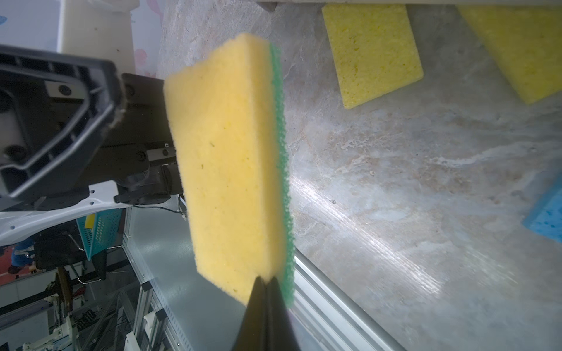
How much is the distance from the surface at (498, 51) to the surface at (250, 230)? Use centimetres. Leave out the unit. 24.2
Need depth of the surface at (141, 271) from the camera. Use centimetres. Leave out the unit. 72.4
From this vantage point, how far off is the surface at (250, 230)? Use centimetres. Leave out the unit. 9.2
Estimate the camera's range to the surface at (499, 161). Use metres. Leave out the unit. 0.178
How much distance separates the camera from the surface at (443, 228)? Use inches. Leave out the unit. 8.1
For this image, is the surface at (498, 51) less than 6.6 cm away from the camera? Nope
